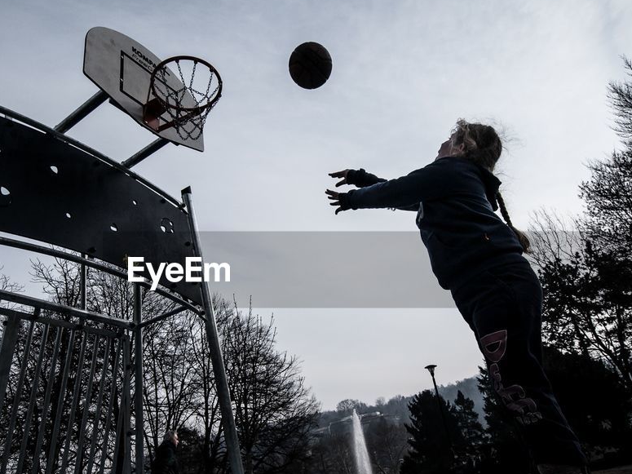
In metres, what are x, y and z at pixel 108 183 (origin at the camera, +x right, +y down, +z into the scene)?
(-1.57, -0.40, 3.29)

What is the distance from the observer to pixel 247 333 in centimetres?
1962

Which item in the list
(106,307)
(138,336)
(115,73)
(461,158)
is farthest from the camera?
(106,307)

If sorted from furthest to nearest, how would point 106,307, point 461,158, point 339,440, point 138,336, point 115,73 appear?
point 339,440 → point 106,307 → point 115,73 → point 138,336 → point 461,158

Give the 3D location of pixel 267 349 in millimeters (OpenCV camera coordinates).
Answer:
(-2221, 4930, 19432)

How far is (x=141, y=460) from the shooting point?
331cm

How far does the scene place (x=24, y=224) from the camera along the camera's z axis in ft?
8.71

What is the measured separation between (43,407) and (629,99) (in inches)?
715

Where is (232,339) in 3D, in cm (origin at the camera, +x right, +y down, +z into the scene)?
(-373, 448, 1920)

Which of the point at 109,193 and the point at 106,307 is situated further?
the point at 106,307

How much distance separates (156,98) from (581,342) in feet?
80.9

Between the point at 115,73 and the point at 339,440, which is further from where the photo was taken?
the point at 339,440

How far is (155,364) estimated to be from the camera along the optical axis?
16097 mm

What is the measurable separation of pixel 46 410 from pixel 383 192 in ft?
7.65

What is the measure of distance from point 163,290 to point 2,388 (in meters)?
1.42

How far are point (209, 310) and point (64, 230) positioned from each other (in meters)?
1.31

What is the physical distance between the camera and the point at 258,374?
60.4ft

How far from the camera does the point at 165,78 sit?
17.5ft

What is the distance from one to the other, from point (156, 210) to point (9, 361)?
1.66 m

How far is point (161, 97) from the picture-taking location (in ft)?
16.7

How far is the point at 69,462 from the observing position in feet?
9.42

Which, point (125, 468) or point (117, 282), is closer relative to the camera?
point (125, 468)

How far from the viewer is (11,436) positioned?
7.74ft
